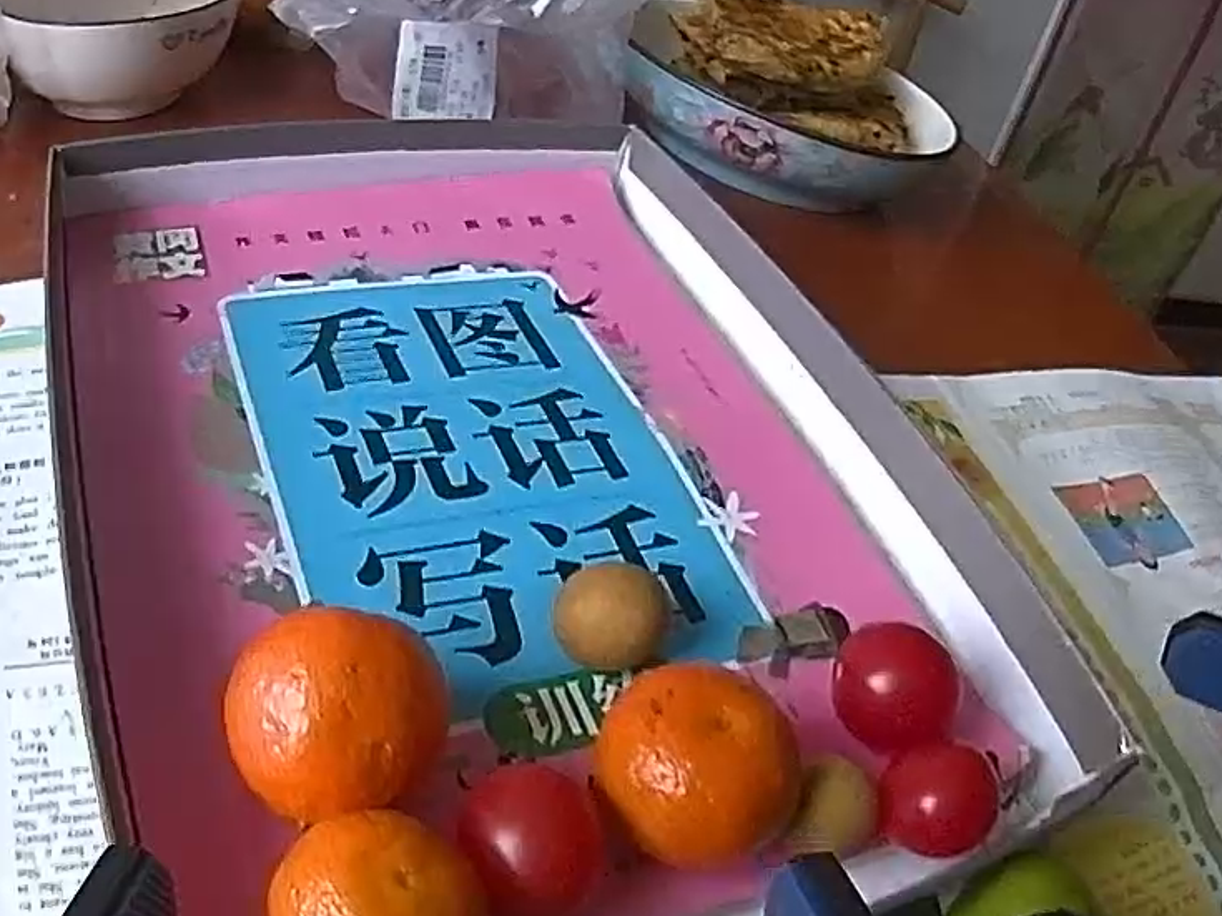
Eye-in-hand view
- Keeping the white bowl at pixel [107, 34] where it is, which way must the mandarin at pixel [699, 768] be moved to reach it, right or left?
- Left.
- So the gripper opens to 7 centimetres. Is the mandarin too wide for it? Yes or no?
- No.
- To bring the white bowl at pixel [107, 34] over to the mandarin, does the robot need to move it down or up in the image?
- Down.
